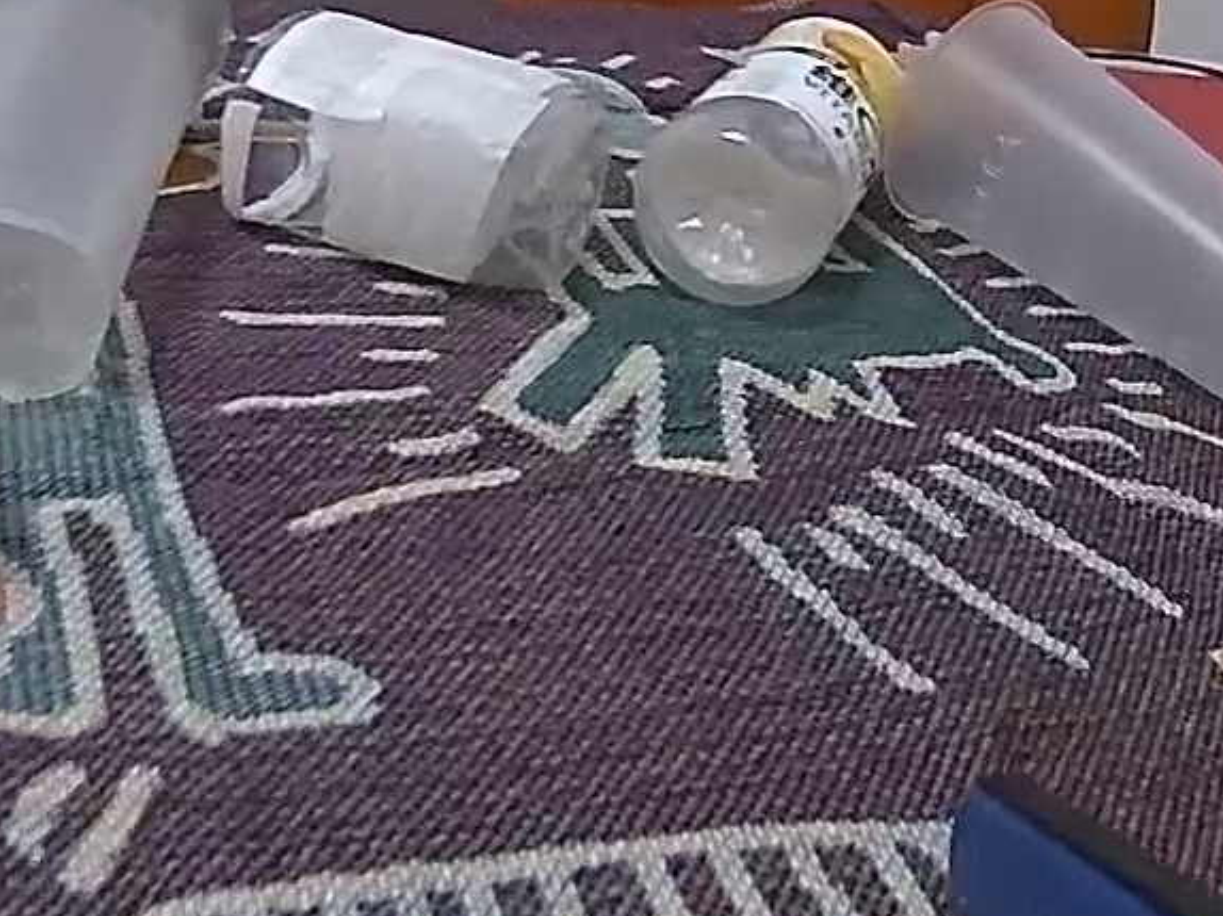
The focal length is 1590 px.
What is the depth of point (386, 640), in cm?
33.4
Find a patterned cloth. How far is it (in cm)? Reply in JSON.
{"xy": [439, 733], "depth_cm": 31.2}
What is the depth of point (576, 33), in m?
0.683
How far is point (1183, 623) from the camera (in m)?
0.355
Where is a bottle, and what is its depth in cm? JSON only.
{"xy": [748, 184], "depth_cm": 45.8}
